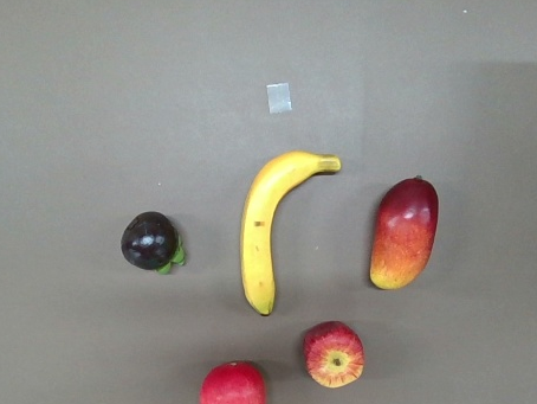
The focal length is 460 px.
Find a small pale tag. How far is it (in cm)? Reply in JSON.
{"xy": [278, 97], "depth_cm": 49.9}
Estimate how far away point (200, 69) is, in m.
0.49
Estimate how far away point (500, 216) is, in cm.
51.3
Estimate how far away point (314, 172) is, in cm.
48.6
